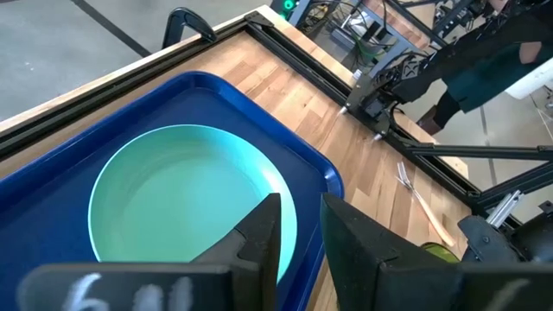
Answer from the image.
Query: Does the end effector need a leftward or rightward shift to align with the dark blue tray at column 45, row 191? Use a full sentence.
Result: Relative to the end effector, the dark blue tray at column 45, row 191 falls on the left.
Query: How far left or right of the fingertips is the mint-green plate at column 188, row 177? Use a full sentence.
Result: The left/right gap between the gripper fingers and the mint-green plate at column 188, row 177 measures 13.7 centimeters left.
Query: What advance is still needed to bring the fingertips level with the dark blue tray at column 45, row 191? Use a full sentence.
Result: The along-axis distance from the fingertips to the dark blue tray at column 45, row 191 works out to 18.1 centimeters.
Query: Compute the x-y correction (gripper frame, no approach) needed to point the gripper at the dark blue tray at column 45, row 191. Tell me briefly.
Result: It's 27.2 centimeters left and 8.5 centimeters down.
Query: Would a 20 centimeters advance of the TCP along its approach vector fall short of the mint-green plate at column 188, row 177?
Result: Yes
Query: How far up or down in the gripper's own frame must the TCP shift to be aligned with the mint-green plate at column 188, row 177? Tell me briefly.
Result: The gripper should go 10.4 centimeters down.
